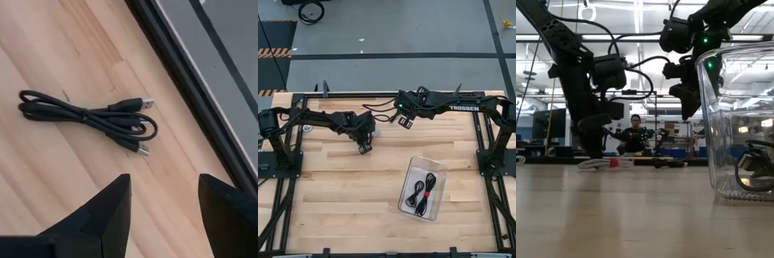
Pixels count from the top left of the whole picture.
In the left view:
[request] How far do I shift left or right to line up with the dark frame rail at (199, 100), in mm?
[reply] right: 47 mm
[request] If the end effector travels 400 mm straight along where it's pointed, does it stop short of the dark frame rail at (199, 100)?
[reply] no
